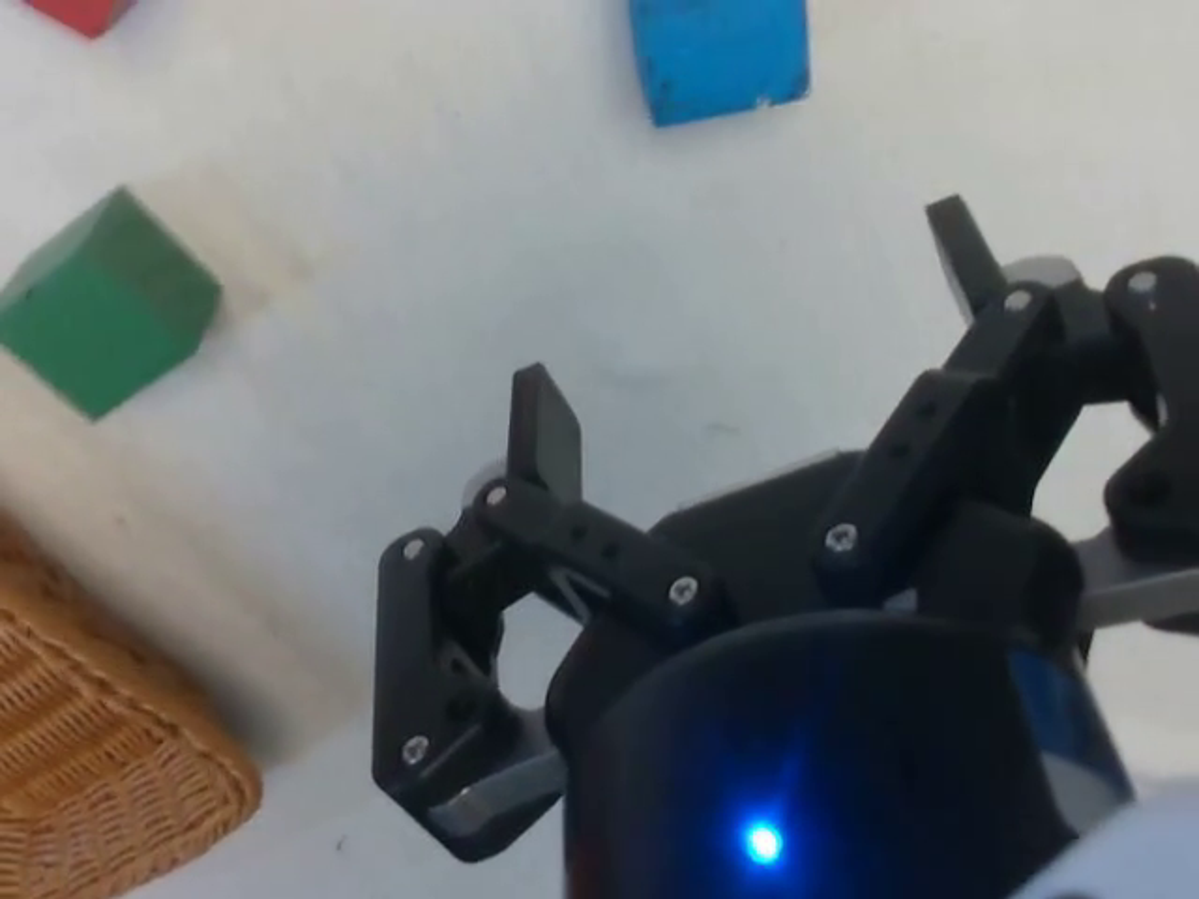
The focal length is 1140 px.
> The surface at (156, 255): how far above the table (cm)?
1.8 cm.
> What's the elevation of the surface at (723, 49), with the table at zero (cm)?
5.4 cm.
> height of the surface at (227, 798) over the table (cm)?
5.3 cm.
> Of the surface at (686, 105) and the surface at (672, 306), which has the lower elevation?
The surface at (672, 306).
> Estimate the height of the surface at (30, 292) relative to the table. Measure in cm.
4.8 cm.
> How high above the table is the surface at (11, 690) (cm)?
1.6 cm.
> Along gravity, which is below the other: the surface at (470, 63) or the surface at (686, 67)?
The surface at (470, 63).
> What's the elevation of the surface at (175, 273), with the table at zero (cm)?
1.9 cm.
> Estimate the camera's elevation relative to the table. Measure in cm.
39.5 cm.
